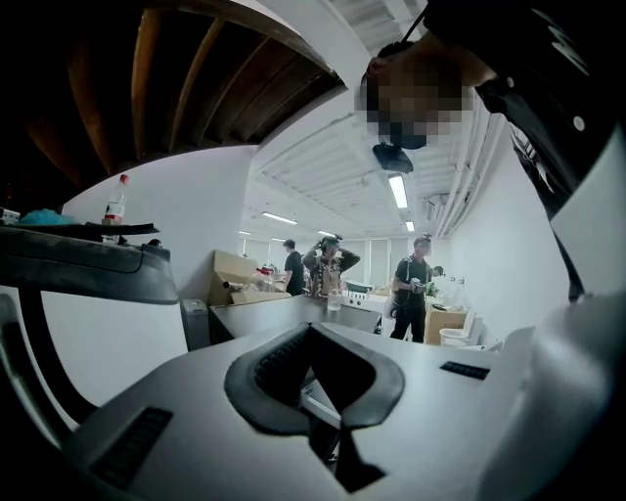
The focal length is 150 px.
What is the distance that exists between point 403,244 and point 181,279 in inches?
248.26

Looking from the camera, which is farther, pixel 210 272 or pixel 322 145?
pixel 322 145

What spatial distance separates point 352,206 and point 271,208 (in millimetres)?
2274

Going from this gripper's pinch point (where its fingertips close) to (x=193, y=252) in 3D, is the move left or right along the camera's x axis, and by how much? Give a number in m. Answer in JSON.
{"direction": "left", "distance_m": 1.103}

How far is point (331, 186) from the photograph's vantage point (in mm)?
2844

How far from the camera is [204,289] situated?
1.258 meters

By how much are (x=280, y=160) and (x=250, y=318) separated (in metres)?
2.308

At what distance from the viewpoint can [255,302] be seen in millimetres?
710

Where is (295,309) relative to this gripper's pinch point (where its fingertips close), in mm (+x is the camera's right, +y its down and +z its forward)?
(-76, 230, 563)

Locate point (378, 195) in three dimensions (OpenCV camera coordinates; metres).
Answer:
(1.499, -1.225, 2.979)

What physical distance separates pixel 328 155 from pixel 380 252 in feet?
15.679

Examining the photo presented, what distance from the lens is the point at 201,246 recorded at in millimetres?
1239

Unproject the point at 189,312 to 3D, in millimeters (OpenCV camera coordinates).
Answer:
(-824, 425, 795)

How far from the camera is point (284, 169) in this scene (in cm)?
232.4

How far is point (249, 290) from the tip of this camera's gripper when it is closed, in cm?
108.6

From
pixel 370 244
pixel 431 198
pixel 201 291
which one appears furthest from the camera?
pixel 370 244

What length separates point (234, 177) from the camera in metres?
1.469

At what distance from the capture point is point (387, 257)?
5448mm

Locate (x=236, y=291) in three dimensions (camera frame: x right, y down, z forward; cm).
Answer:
(-47.7, 26.2, 87.5)

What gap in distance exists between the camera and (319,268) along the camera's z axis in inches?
66.66

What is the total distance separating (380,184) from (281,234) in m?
4.411

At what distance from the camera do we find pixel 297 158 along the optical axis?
201.0 cm

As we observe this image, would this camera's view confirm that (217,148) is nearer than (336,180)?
Yes

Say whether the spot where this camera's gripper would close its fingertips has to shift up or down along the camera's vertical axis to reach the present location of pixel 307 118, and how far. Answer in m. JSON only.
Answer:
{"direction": "up", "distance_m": 1.264}

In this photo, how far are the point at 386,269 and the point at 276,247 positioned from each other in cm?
481.3

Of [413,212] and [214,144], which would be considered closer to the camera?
[214,144]

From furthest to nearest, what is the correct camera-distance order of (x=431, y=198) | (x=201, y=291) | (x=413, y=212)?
(x=413, y=212) → (x=431, y=198) → (x=201, y=291)
